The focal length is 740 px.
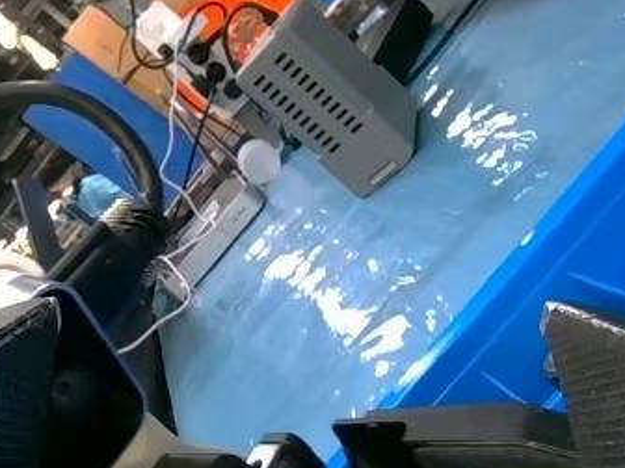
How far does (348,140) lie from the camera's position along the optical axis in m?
0.705

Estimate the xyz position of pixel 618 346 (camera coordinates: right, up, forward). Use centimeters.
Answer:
(3.6, -1.4, 9.3)

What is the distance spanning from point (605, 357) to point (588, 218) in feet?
0.779

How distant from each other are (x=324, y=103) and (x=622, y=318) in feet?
1.984

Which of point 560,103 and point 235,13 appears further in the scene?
point 235,13

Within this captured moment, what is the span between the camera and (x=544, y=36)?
65.0cm

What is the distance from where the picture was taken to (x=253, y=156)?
1101 mm

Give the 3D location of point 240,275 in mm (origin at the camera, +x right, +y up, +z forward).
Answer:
(-88, -51, 888)

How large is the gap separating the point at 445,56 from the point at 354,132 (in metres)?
0.198

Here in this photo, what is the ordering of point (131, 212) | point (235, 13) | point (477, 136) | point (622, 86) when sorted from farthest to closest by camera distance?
point (235, 13) → point (477, 136) → point (622, 86) → point (131, 212)

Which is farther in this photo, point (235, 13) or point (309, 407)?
point (235, 13)

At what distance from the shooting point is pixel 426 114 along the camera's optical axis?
2.495ft

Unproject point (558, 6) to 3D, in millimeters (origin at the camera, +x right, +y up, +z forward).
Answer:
(211, 197, 669)

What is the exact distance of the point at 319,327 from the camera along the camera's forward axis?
59.9 centimetres

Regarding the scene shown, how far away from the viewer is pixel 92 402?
132 millimetres

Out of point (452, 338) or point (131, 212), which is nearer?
point (131, 212)

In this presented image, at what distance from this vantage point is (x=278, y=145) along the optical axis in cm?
116.1

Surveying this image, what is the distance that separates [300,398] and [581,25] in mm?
365

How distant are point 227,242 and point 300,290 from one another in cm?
36.2

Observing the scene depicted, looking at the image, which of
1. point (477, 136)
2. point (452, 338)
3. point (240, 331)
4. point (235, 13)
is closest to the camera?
point (452, 338)

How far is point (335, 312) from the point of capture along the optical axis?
59.3cm

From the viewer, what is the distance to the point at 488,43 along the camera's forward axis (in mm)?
756

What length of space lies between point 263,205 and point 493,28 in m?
0.406
